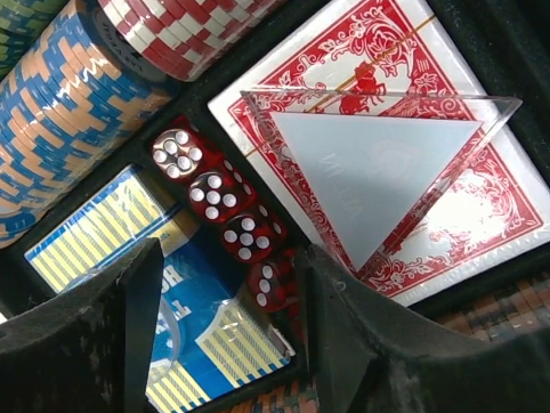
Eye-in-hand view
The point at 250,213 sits 14.6 cm from the camera.
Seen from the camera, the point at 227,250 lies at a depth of 15.2 cm.
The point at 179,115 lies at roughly 13.8 cm from the camera.
